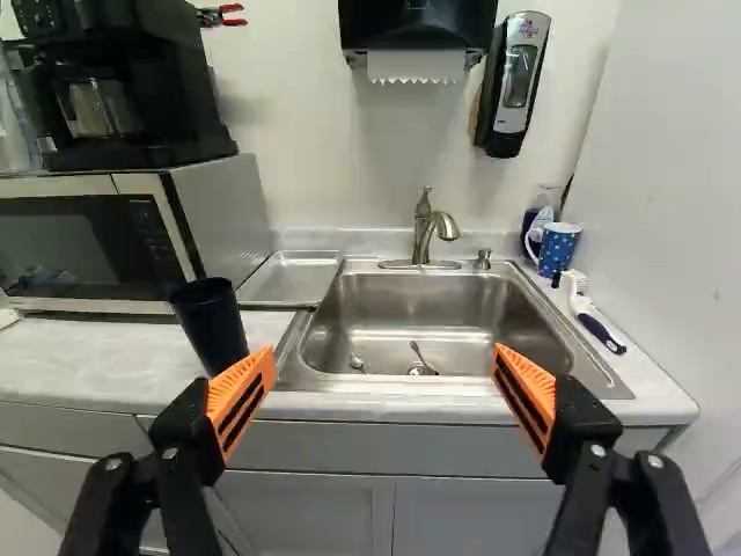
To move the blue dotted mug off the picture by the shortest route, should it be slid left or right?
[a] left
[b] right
b

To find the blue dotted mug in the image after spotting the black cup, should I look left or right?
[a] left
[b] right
b

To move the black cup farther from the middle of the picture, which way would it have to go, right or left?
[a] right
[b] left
b

